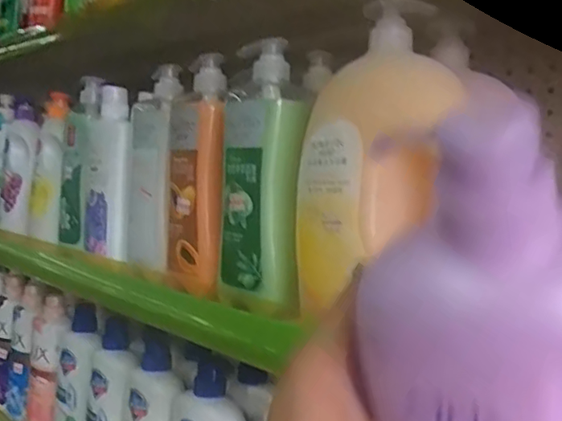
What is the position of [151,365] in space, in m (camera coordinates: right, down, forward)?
(-0.156, 0.186, 0.680)

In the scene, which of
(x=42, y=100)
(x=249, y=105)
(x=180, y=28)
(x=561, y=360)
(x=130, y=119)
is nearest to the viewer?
(x=561, y=360)

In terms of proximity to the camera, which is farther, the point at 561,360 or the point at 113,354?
the point at 113,354

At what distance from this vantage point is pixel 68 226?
0.76 metres

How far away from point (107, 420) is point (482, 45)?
0.66m

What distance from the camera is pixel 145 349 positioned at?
0.69 meters

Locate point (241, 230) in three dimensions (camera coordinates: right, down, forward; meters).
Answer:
(-0.036, 0.019, 0.519)

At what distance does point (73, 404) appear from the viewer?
0.78 meters

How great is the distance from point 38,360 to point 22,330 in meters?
0.07

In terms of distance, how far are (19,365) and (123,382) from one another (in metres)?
0.30

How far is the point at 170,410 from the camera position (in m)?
0.64

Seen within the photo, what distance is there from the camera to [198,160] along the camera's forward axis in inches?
22.42

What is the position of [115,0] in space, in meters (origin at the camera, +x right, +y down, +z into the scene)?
(-0.214, -0.272, 0.730)

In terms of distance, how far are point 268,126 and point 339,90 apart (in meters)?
0.07

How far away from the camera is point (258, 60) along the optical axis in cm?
53.1

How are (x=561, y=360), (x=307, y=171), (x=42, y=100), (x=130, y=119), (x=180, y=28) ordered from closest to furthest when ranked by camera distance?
1. (x=561, y=360)
2. (x=307, y=171)
3. (x=130, y=119)
4. (x=180, y=28)
5. (x=42, y=100)

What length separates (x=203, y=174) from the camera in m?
0.58

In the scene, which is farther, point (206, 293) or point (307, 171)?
point (206, 293)

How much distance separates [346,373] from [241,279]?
306 mm

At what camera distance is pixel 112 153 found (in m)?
0.69

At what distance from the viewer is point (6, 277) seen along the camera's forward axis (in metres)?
1.01

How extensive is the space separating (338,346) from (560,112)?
1.744ft

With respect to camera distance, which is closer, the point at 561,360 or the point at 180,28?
the point at 561,360
